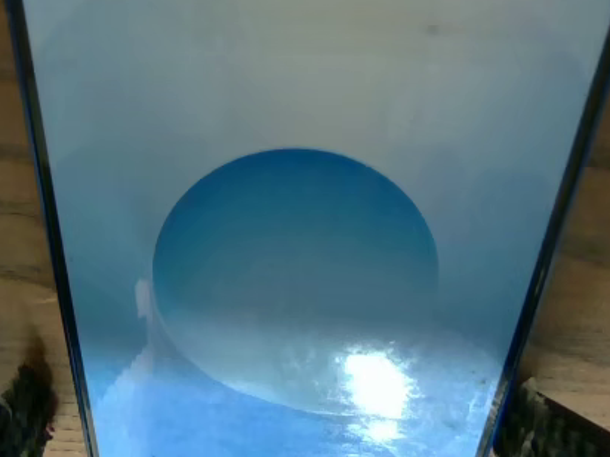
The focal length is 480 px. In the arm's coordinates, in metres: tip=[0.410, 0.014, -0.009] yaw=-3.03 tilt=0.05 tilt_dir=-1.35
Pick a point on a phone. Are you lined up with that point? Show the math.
Phone: at (311, 133)
Going straight down, the gripper lands at: (269, 414)
Gap right in the image: about 0.005 m
Gap up in the image: about 0.056 m
Image right, in the arm's axes = (cos(yaw), sin(yaw)) = (cos(-3.03), sin(-3.03)) = (-0.994, -0.111)
Image up, in the arm's axes = (-sin(yaw), cos(yaw)) = (0.111, -0.994)
Move = gap right * image right + gap up * image up = 0.005 * (-0.994, -0.111) + 0.056 * (0.111, -0.994) = (0.001, -0.056) m
New position = tip + move = (0.410, 0.014) + (0.001, -0.056) = (0.411, -0.042) m
Length of the move = sqrt(0.001^2 + (-0.056)^2) = 0.056 m
Lined up (within 0.02 m)? 0.056 >= 0.02, so no
